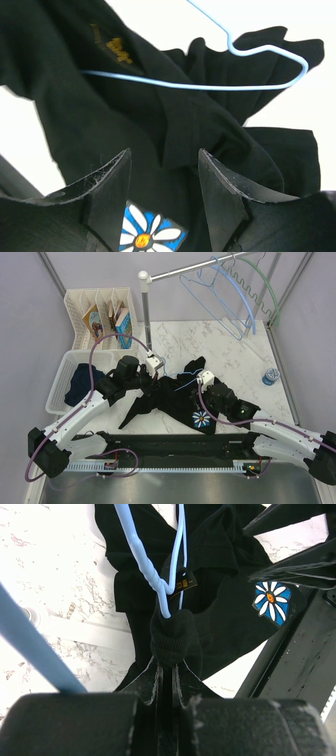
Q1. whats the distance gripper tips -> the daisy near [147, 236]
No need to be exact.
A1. About 12 cm

